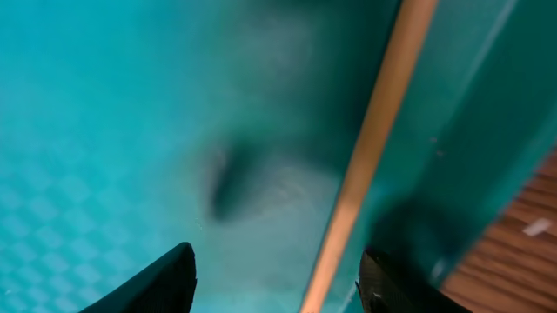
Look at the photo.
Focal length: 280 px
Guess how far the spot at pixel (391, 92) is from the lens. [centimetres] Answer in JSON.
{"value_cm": 7.4}
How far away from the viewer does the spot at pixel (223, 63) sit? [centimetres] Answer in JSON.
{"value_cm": 8.3}
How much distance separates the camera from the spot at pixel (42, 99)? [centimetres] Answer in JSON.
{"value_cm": 10.1}
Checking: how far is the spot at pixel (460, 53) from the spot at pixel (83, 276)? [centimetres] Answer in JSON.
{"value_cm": 18.4}
